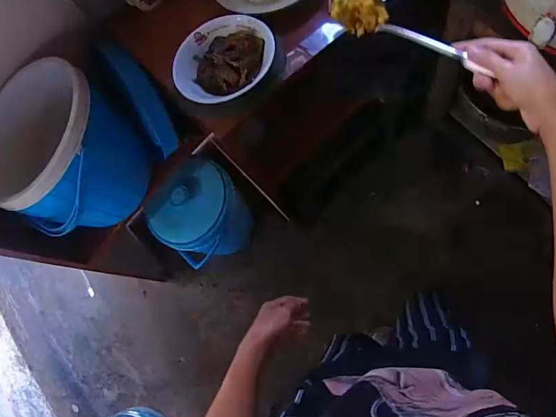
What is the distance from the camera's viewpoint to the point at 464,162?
47.64 inches

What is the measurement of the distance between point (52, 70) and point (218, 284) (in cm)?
95.8

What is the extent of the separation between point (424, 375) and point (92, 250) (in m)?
0.890

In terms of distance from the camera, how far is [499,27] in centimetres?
75.6

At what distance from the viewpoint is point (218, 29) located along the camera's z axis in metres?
0.632

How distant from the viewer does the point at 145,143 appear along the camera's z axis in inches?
39.04

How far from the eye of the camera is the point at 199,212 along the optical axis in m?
1.138

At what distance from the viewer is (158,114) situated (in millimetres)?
841

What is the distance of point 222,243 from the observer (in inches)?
47.72

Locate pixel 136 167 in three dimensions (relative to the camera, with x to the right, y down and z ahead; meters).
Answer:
(-0.342, -0.102, 0.971)

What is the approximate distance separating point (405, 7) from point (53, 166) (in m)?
0.707

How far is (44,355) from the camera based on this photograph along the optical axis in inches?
57.25

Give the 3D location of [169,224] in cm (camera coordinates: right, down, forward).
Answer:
(-30.5, 4.1, 115.3)

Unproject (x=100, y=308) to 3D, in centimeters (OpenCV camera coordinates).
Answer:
(-71.4, 37.6, 153.6)

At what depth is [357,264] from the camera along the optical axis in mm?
1298
